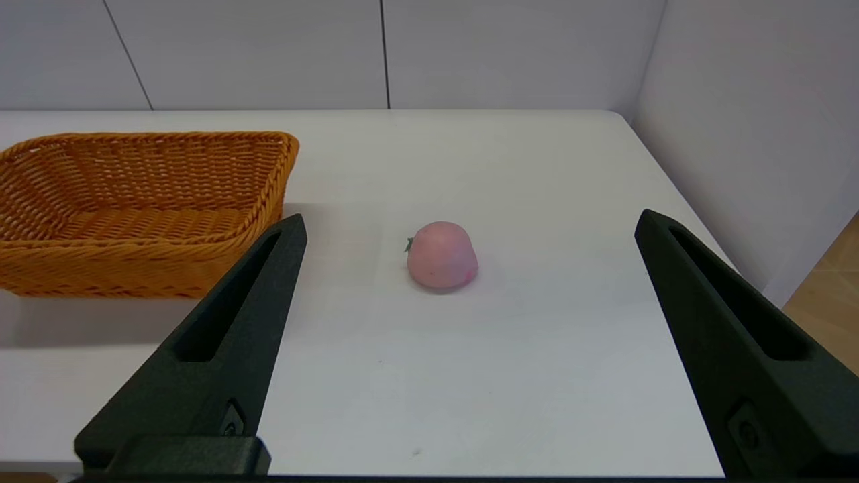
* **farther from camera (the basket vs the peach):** the basket
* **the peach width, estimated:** 2.3 inches
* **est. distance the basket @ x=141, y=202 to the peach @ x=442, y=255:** 14.1 inches
